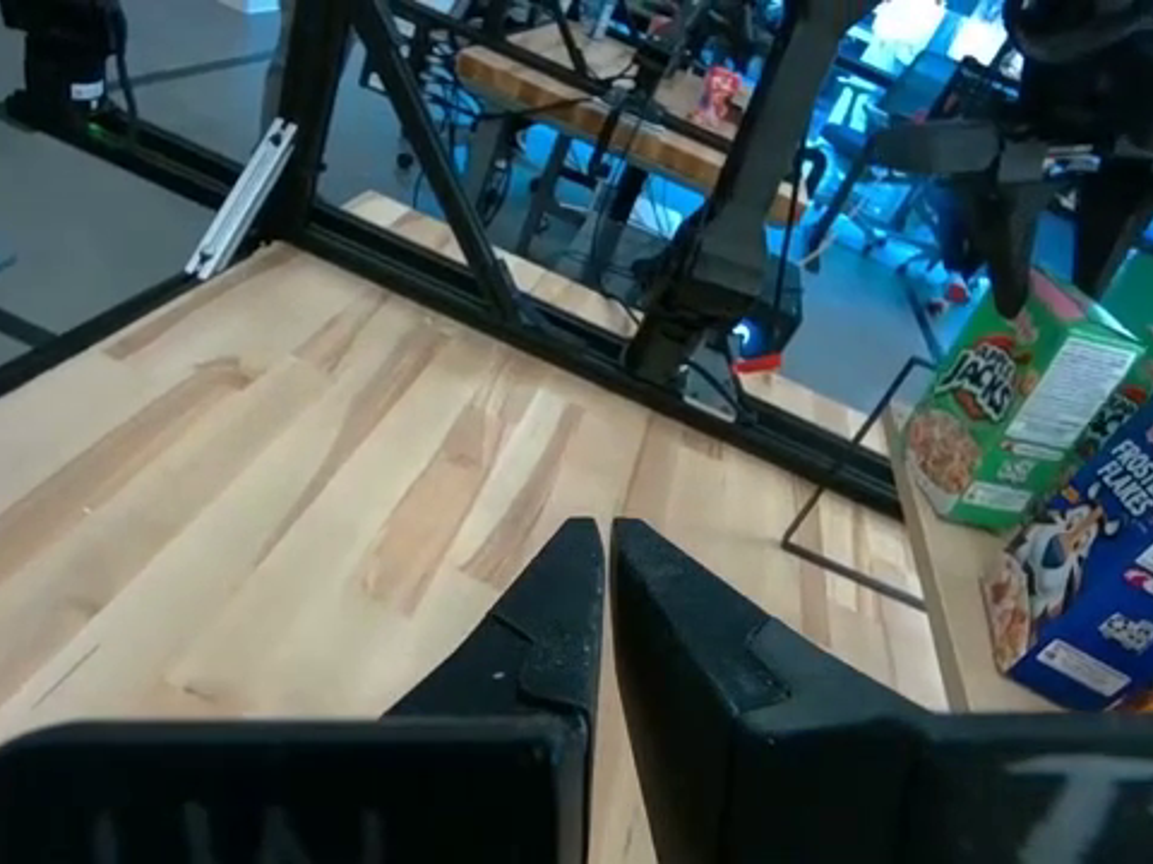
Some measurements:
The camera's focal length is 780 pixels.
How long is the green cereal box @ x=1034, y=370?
About 5.2 in

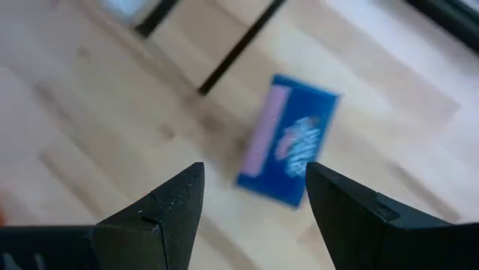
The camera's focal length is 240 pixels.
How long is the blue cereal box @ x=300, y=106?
About 2.7 in

